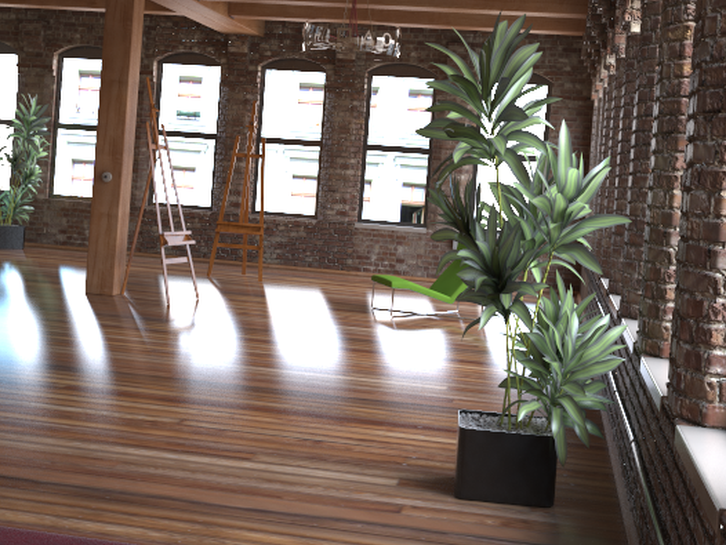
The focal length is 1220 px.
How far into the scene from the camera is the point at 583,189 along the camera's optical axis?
5041 mm

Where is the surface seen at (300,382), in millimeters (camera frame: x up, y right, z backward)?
(-697, -401, -7846)

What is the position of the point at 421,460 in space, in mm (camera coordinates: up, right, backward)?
(-899, 280, -6005)

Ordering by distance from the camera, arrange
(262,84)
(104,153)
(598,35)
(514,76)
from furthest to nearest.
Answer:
(262,84) → (104,153) → (598,35) → (514,76)

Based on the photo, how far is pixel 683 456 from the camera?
3452 mm

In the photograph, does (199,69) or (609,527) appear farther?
(199,69)

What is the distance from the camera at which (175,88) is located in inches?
657

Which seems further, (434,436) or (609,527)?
(434,436)

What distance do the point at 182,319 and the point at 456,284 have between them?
2900mm

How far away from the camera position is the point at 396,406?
7.32 m

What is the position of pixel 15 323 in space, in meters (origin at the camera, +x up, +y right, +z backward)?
(-0.39, -2.69, -9.45)

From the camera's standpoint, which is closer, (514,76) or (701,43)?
(701,43)

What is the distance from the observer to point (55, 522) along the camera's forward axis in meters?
4.55

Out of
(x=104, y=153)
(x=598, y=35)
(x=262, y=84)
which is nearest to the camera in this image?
(x=598, y=35)

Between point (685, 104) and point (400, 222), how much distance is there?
11300 millimetres

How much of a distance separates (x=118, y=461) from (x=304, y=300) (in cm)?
724

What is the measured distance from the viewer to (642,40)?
6588 mm

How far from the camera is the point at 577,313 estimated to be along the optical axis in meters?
5.64

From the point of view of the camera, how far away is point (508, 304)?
5.14m

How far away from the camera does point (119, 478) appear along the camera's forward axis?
5227 millimetres

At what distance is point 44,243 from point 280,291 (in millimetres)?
5078

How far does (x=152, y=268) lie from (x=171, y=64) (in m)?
3.31

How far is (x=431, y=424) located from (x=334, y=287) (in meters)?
7.47
